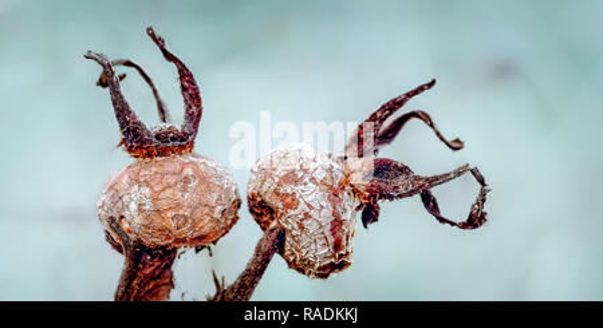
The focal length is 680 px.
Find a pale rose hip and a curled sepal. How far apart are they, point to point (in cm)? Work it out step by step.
Pale rose hip: pixel (172, 201), depth ≈ 7.4 cm
Curled sepal: pixel (412, 185), depth ≈ 7.6 cm
Offset in the image plane ≈ 2.7 cm
Depth offset = 7.6 - 7.4 = 0.2 cm
Straight-line distance = √(offset in the image plane² + depth offset²) = √(2.7² + 0.2²) = 2.7 cm
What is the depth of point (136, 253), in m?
0.08
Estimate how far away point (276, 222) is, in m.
0.08
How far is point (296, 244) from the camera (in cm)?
7.6
